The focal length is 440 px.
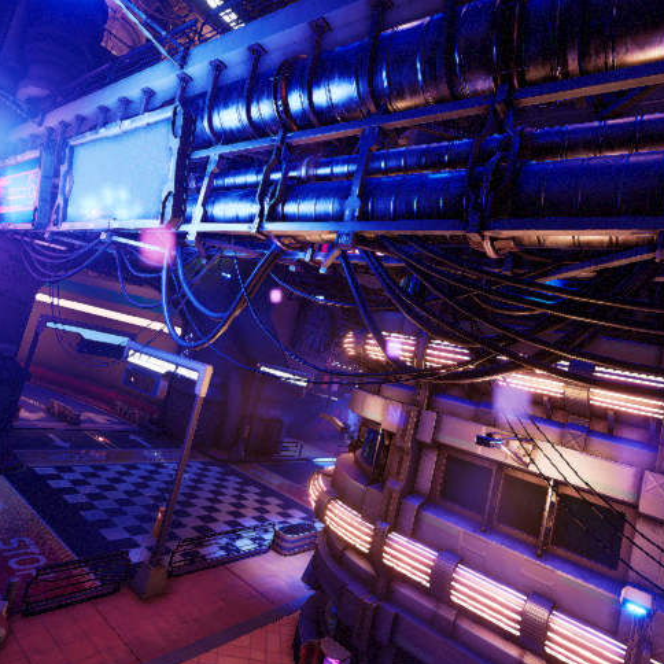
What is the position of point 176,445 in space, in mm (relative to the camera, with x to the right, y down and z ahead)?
(-11575, 8333, 32706)

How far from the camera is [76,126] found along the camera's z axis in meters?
16.3

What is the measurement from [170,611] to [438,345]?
11.2 metres

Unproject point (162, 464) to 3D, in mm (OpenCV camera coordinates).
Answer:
(-10557, 8179, 27445)

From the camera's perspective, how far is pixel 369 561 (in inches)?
421

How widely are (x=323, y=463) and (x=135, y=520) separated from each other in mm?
21652

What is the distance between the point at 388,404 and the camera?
1137 centimetres

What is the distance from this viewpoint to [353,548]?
11725 millimetres

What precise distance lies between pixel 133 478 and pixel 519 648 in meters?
20.7

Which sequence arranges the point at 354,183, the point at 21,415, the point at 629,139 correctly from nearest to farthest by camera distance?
the point at 629,139, the point at 354,183, the point at 21,415

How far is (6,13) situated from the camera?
23095 millimetres

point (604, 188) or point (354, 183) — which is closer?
point (604, 188)

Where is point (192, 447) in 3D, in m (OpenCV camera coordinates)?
(-10.38, 8.56, 32.82)

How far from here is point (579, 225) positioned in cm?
592

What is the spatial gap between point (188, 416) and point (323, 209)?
94.1ft

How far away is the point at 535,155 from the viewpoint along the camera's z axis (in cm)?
759

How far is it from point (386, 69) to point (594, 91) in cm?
359

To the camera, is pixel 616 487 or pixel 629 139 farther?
pixel 616 487

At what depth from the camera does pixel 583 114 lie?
404 inches

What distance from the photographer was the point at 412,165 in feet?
29.6

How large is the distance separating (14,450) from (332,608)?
795 inches

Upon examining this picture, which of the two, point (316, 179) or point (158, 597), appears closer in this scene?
point (316, 179)

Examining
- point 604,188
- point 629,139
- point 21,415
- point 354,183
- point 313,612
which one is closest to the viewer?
point 604,188
